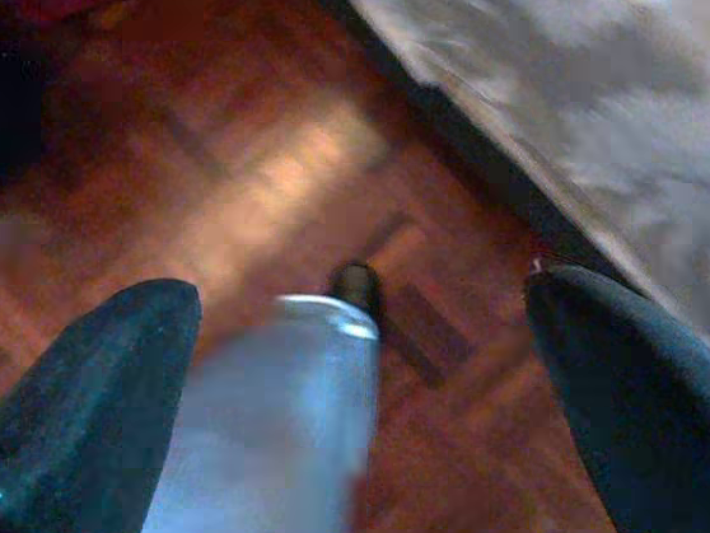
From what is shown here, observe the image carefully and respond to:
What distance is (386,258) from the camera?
625 millimetres

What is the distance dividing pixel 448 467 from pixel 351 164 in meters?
0.392

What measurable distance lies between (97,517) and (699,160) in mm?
263

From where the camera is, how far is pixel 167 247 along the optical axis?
643mm

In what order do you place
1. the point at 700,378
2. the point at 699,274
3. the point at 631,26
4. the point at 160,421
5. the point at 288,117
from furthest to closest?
the point at 288,117
the point at 699,274
the point at 631,26
the point at 160,421
the point at 700,378

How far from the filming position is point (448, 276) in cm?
62.0

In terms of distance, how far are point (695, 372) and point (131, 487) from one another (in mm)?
79

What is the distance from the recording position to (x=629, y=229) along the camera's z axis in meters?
0.334

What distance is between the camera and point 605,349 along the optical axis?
0.077 metres

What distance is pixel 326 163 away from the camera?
62.1cm

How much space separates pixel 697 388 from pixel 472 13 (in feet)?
0.915

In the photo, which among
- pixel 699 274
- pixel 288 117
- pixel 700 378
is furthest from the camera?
pixel 288 117

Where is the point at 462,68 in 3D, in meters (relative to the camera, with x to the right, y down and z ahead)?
(0.074, -0.138, 0.351)

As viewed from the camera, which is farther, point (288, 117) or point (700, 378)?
point (288, 117)

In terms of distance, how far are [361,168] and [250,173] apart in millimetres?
137

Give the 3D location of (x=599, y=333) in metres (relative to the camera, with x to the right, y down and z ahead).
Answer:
(0.038, 0.010, 0.078)

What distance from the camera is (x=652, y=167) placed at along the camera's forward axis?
262 mm

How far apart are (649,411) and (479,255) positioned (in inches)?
22.06

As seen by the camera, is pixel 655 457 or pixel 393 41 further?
pixel 393 41

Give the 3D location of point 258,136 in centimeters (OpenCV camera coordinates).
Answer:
(-11.7, -15.8, 62.3)

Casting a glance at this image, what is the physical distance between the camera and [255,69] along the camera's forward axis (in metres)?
0.618

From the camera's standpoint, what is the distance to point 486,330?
62.1 centimetres

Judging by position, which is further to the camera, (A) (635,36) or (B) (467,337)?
(B) (467,337)
